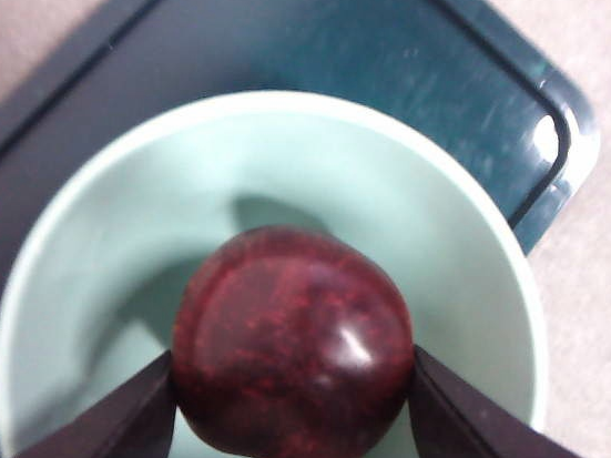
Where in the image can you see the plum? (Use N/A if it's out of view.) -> [292, 346]
